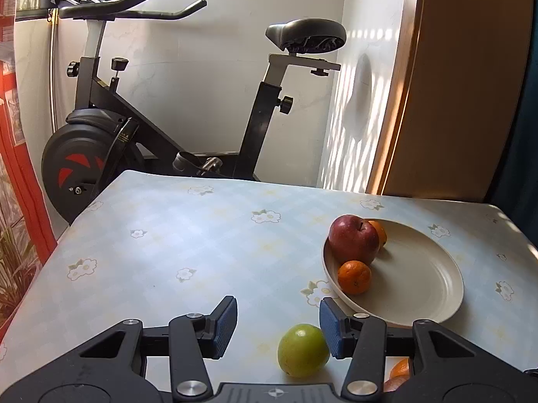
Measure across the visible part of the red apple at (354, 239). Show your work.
Real size ≈ 6.2 cm
Endpoints: (328, 237), (379, 241)
Size in pixels = √((379 - 328)² + (241 - 237)²) = 51 px
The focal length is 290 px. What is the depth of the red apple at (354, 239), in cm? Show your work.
Distance from the camera = focal length × real size / size in pixels = 290 × 6.2 / 51 = 35.3 cm
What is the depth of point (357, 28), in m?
0.676
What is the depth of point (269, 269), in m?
0.352
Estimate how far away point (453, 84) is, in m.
0.431
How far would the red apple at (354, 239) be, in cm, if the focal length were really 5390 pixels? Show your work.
Distance from the camera = focal length × real size / size in pixels = 5390 × 6.2 / 51 = 655.3 cm
